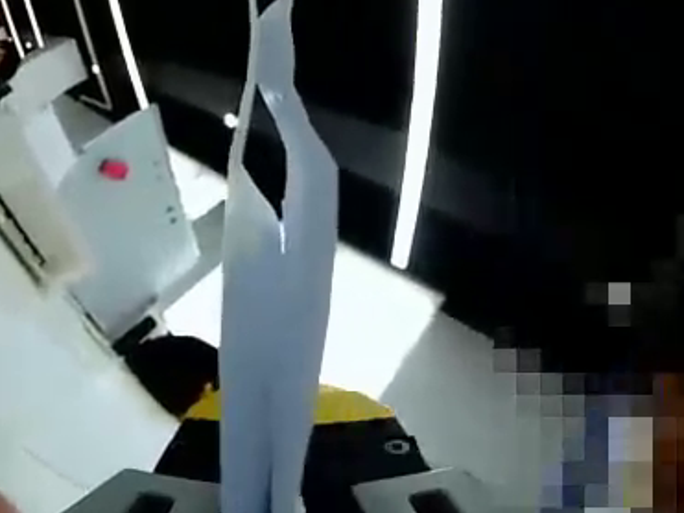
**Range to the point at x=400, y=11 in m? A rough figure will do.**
2.0

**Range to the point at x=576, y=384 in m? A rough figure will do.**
2.5

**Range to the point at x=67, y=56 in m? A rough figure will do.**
3.8

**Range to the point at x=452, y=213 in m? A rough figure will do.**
2.7

